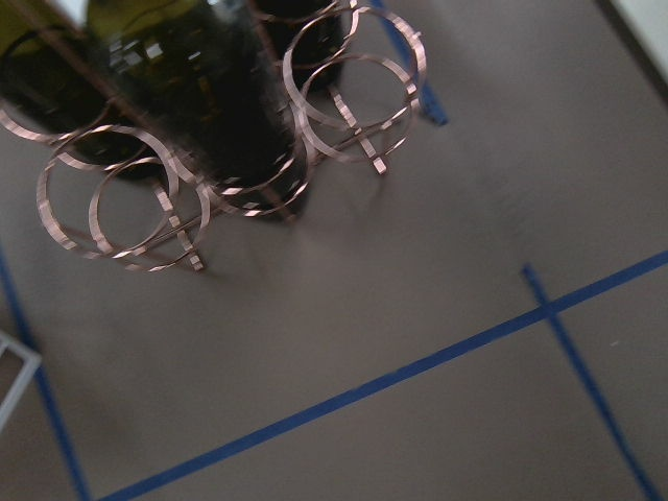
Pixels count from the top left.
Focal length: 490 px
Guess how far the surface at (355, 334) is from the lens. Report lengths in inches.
15.5

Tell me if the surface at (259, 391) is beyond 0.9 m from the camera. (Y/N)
N

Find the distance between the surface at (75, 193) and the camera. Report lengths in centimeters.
42.4

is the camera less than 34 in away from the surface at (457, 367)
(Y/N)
Y

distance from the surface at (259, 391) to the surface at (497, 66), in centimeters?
34.5

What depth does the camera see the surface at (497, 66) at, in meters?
0.428

